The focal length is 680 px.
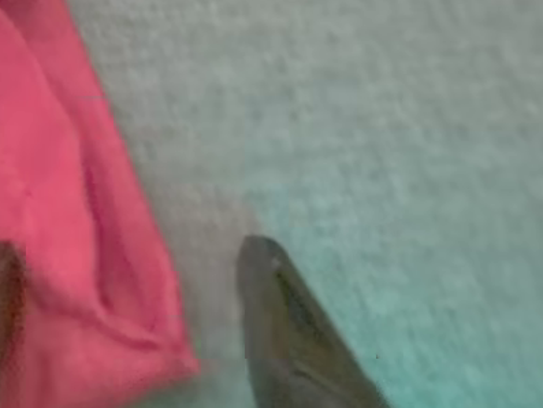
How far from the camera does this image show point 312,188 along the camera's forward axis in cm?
10.6

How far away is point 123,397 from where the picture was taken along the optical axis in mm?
92

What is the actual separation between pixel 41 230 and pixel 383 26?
0.065m

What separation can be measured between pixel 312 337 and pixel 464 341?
0.027 m

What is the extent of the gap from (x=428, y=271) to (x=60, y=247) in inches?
2.11

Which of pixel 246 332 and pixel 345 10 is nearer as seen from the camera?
pixel 246 332

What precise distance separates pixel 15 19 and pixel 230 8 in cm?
3.6

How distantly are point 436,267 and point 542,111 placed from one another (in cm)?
3.1

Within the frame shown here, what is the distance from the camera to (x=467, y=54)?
118 mm

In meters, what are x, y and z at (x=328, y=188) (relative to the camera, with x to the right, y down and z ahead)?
(0.008, -0.002, 0.107)

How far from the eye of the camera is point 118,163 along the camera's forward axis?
0.100m

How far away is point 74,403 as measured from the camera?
90mm

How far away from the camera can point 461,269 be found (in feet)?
0.349

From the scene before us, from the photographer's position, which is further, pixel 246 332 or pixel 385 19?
pixel 385 19

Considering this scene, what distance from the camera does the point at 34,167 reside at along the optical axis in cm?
9.7

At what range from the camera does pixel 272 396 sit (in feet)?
0.278

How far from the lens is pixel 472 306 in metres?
0.105

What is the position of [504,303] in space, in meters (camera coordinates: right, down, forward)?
(0.032, 0.014, 0.106)

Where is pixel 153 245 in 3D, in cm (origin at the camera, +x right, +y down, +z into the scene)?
(-1.7, 0.6, 9.7)
